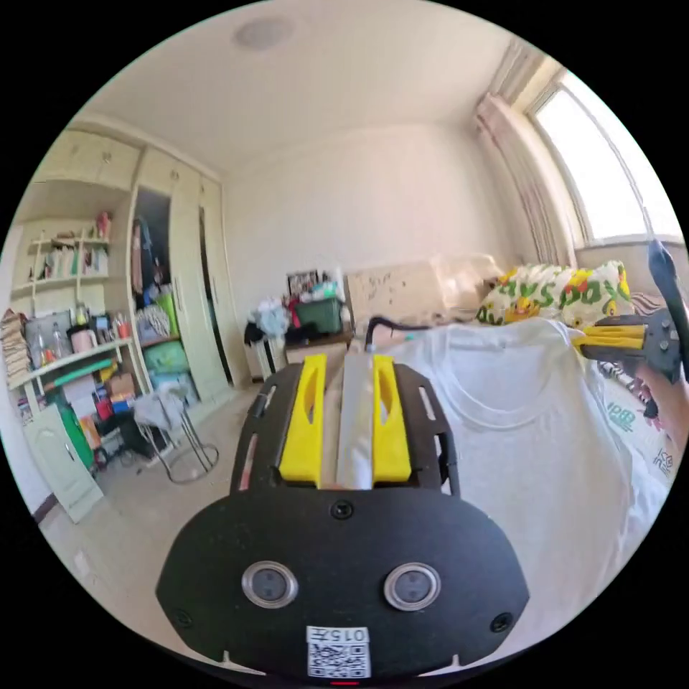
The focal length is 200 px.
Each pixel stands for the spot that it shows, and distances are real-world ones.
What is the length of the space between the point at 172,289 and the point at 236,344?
1044mm

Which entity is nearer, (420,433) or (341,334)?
(420,433)

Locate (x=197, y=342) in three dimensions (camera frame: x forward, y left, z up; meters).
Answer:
(1.834, 1.593, 0.091)

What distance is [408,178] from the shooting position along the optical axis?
1753 mm

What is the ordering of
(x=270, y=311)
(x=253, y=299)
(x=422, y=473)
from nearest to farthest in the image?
(x=422, y=473)
(x=270, y=311)
(x=253, y=299)

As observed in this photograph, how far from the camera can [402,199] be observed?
1841 mm

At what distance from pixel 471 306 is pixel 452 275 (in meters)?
0.393

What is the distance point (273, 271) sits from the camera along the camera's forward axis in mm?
2208

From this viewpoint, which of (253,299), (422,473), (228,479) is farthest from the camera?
(253,299)

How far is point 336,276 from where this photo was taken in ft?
6.671

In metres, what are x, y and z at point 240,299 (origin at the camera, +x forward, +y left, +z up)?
(2.329, 1.339, 0.654)

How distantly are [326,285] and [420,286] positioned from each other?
0.966 m

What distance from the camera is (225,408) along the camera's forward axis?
1.932 metres

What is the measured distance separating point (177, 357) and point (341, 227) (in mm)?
2213

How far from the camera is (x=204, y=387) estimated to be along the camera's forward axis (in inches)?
72.91

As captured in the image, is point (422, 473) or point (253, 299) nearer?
point (422, 473)

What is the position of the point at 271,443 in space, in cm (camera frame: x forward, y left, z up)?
(6.9, 2.8, -3.5)

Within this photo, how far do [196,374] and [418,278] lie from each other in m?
2.546

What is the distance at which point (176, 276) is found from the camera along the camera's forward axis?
1.576 metres

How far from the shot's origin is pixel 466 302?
1902 millimetres

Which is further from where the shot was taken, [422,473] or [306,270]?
[306,270]

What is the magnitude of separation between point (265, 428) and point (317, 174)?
2793 mm

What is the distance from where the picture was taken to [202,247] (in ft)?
6.135
